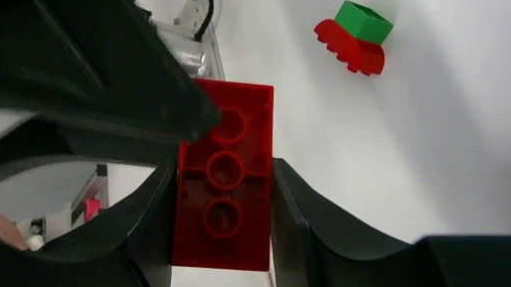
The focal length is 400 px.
the green brick depth value:
12.0 inches.
width (the green brick):
1.0 inches.
est. length of the green brick:
1.7 inches.
